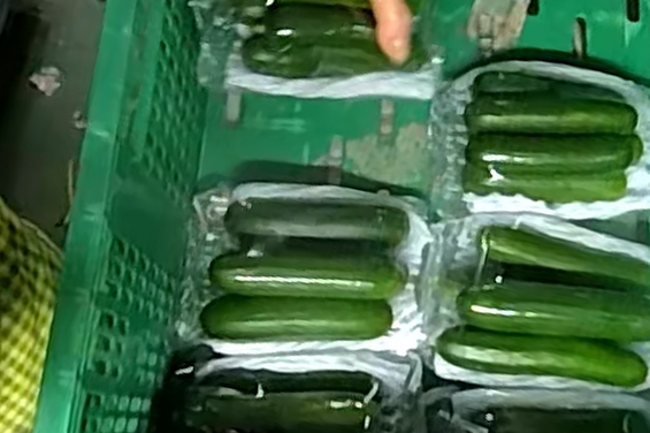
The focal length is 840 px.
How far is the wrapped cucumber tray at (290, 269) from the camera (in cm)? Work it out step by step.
Edge pixels: (187, 266), (421, 266)
True size ≈ 16.4 cm
Size in the image = 421 - 187 = 234 px
Distance = focal length × true size / size in the image = 840 × 16.4 / 234 = 58.9 cm
